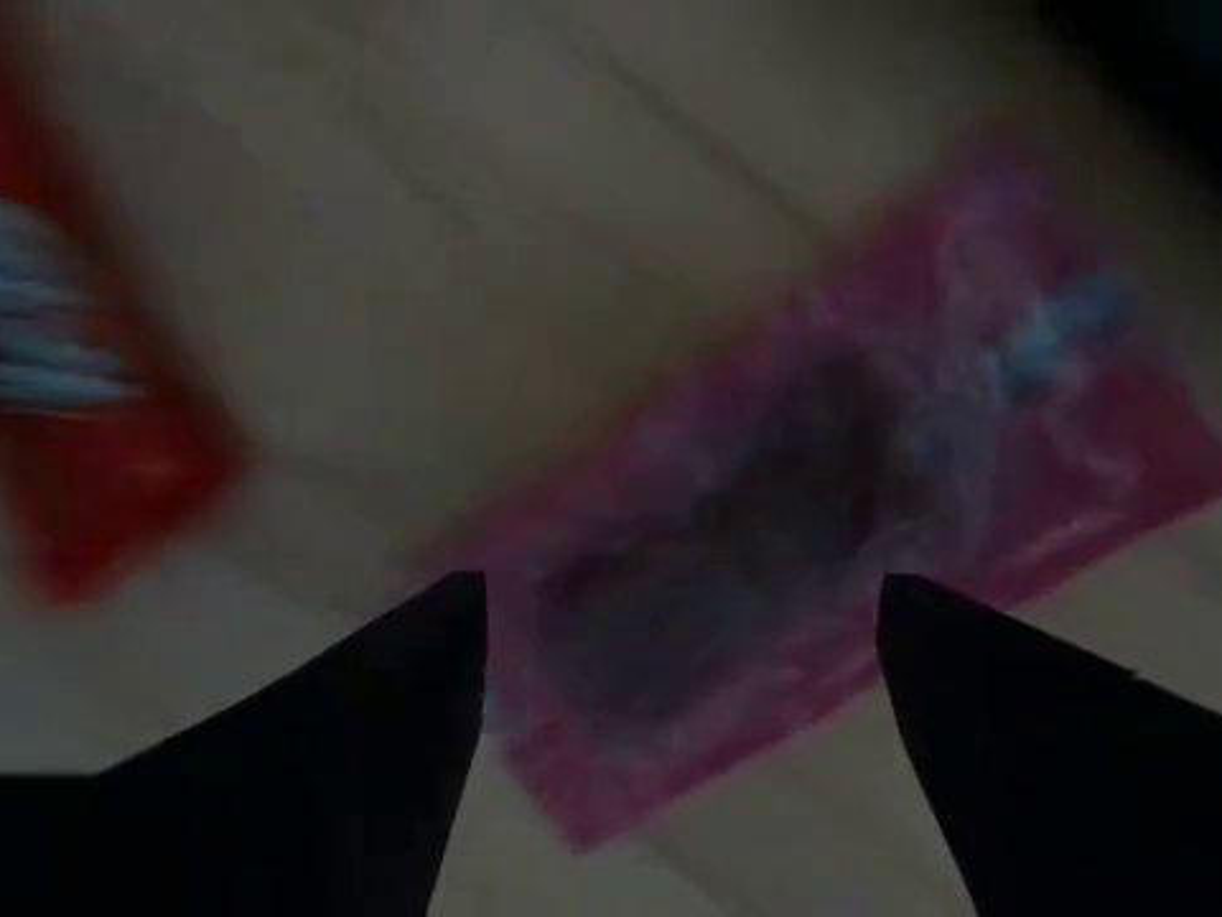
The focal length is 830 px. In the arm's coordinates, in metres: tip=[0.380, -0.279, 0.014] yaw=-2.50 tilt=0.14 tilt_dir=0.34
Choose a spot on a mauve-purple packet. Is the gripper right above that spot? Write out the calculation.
Mauve-purple packet: pixel (864, 561)
Spot straight below the gripper: (700, 544)
Error right in the picture ≈ 0.025 m
Error up in the picture ≈ -0.002 m
Picture right, in the arm's axes = (cos(yaw), sin(yaw)) = (cos(-2.50), sin(-2.50)) = (-0.801, -0.598)
Picture up, in the arm's axes = (-sin(yaw), cos(yaw)) = (0.598, -0.801)
Move = error right × picture right + error up × picture up = 0.025 × (-0.801, -0.598) + (-0.002) × (0.598, -0.801) = (-0.021, -0.013) m
New position = tip + move = (0.380, -0.279) + (-0.021, -0.013) = (0.359, -0.292) m
Length of the move = √((-0.021)² + (-0.013)²) = 0.025 m
Lined up (within 0.02 m)? 0.025 ≥ 0.02, so no
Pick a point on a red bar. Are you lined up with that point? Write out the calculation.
Red bar: pixel (14, 332)
Spot straight below the gripper: (700, 544)
Error right in the picture ≈ -0.093 m
Error up in the picture ≈ 0.034 m
Picture right, in the arm's axes = (cos(yaw), sin(yaw)) = (cos(-2.50), sin(-2.50)) = (-0.801, -0.598)
Picture up, in the arm's axes = (-sin(yaw), cos(yaw)) = (0.598, -0.801)
Move = error right × picture right + error up × picture up = -0.093 × (-0.801, -0.598) + 0.034 × (0.598, -0.801) = (0.095, 0.028) m
New position = tip + move = (0.380, -0.279) + (0.095, 0.028) = (0.475, -0.251) m
Length of the move = √(0.095² + 0.028²) = 0.099 m
Lined up (within 0.02 m)? 0.099 ≥ 0.02, so no
